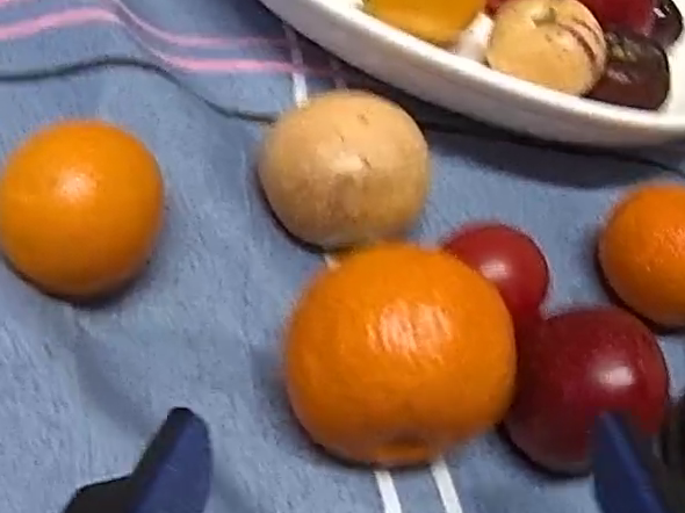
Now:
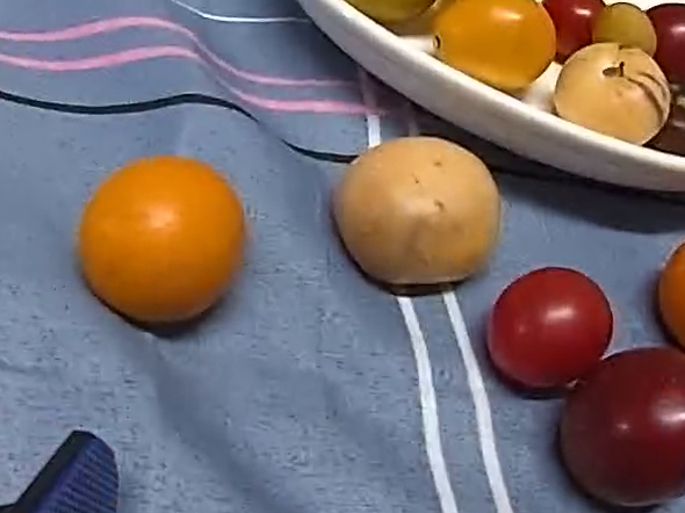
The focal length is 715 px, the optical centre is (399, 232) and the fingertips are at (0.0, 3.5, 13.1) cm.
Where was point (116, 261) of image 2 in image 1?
[32, 232]
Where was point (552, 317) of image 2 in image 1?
[486, 275]
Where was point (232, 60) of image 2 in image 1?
[155, 22]
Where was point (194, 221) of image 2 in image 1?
[111, 187]
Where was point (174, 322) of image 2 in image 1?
[94, 292]
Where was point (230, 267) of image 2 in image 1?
[151, 233]
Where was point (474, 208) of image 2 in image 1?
[402, 164]
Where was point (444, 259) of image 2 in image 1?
[372, 217]
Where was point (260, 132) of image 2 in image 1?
[183, 94]
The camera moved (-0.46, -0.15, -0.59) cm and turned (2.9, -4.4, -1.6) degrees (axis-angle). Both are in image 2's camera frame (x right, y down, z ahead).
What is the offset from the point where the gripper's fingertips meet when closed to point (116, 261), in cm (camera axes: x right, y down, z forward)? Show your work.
In image 1: (32, 232)
Lens distortion: too large to triangulate
Depth ≈ 14.1 cm
Right of the camera ≈ -5.9 cm
Down from the camera ≈ 0.6 cm
From the fingertips = (right, down, depth) − fingertips = (-5.9, 0.6, 14.1) − (0.0, 3.5, 13.1) = (-5.9, -2.9, 1.0) cm
Is that point where the fingertips would close? no
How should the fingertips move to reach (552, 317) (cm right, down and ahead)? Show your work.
In image 1: (486, 275)
Lens distortion: too large to triangulate
Depth ≈ 16.7 cm
Right of the camera = (x − centre x) × depth ÷ focal length = (552 − 399) × 16.7 ÷ 715 = 3.6 cm
Down from the camera = (y − centre y) × depth ÷ focal length = (317 − 232) × 16.7 ÷ 715 = 2.0 cm
From the fingertips = (right, down, depth) − fingertips = (3.6, 2.0, 16.7) − (0.0, 3.5, 13.1) = (3.6, -1.5, 3.6) cm
Is that point where the fingertips would close? no
